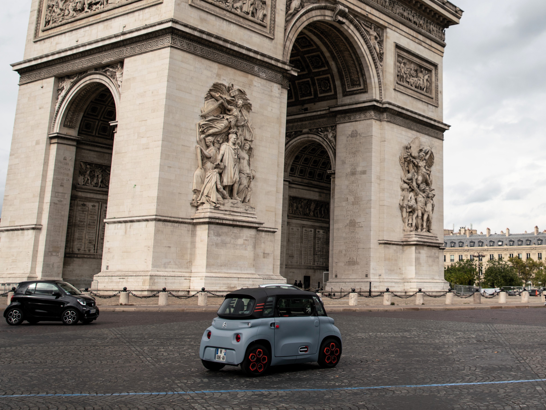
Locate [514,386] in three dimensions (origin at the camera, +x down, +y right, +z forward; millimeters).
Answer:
(2568, 3422, 8773)

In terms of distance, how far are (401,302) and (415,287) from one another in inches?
134

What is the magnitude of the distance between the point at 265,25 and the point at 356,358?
2070 centimetres

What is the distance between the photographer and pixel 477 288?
5567 cm

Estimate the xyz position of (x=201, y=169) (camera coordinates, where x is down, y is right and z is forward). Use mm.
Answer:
(-1443, -2949, 25495)

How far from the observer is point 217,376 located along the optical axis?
9196mm

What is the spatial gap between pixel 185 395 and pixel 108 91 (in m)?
24.0

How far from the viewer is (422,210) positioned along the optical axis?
35797mm

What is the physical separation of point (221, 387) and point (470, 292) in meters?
49.9

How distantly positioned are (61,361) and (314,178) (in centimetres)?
3104

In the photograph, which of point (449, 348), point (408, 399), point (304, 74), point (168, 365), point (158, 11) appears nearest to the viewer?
point (408, 399)

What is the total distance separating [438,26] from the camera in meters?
40.2

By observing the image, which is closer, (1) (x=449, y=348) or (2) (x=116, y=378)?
(2) (x=116, y=378)

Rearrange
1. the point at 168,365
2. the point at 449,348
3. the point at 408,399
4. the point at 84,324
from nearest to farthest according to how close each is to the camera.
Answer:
1. the point at 408,399
2. the point at 168,365
3. the point at 449,348
4. the point at 84,324

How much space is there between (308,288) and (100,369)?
29461 millimetres

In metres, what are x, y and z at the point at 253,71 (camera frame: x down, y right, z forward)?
(-6.01, -0.90, 27.97)

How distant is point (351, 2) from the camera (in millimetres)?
33639

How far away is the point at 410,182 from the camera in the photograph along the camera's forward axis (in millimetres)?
35608

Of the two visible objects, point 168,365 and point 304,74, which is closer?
point 168,365

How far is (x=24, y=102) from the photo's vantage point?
3008 cm

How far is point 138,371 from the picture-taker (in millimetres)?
9466

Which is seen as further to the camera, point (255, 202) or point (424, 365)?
point (255, 202)

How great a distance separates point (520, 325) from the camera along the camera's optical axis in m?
19.1
